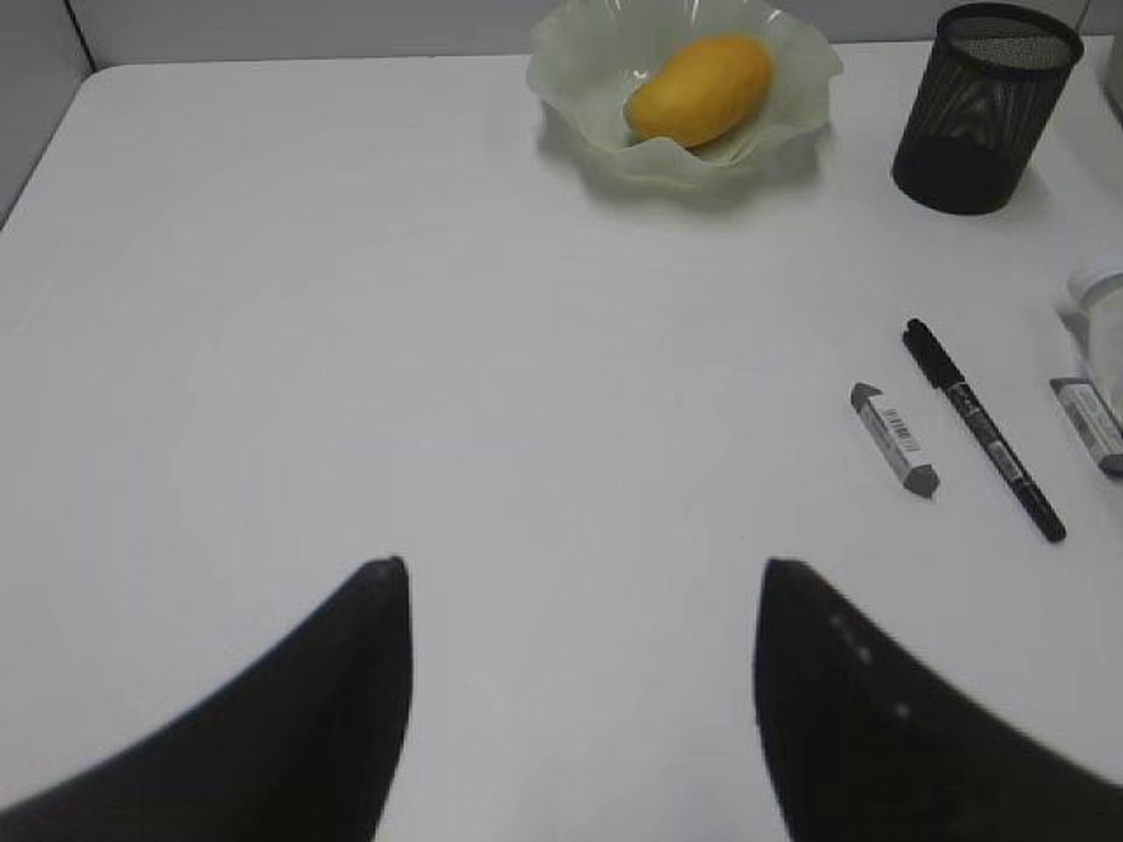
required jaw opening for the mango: 61 mm
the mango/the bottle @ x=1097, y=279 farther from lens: the mango
